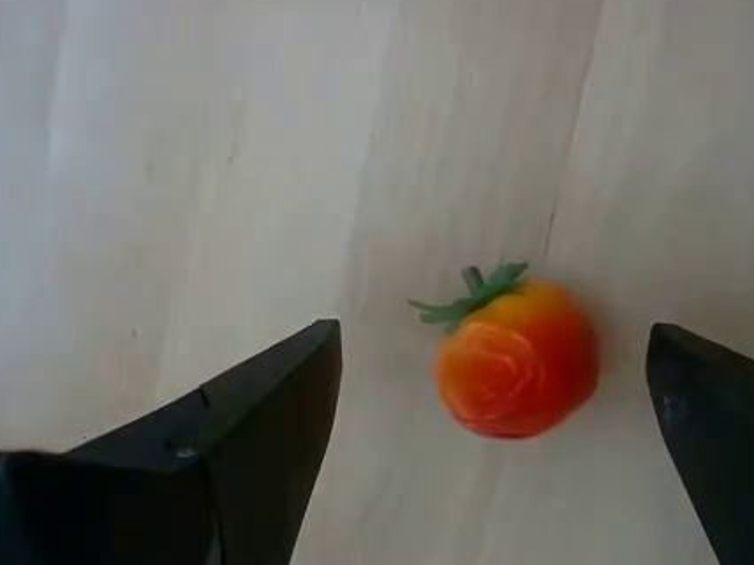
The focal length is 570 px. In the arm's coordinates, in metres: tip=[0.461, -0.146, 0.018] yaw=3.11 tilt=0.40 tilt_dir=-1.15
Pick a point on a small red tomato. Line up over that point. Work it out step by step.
Small red tomato: pixel (517, 363)
Where the gripper would land: (482, 353)
Gap right in the picture ≈ 0.006 m
Gap up in the picture ≈ 0.000 m
Picture right, in the arm's axes = (cos(yaw), sin(yaw)) = (cos(3.11), sin(3.11)) = (-1.000, 0.032)
Picture up, in the arm's axes = (-sin(yaw), cos(yaw)) = (-0.032, -1.000)
Move = gap right × picture right + gap up × picture up = 0.006 × (-1.000, 0.032) + 0.000 × (-0.032, -1.000) = (-0.006, 0.000) m
New position = tip + move = (0.461, -0.146) + (-0.006, 0.000) = (0.455, -0.146) m
Length of the move = √((-0.006)² + 0.000²) = 0.006 m
Lined up to begin with (within 0.02 m)? 0.006 < 0.02, so yes
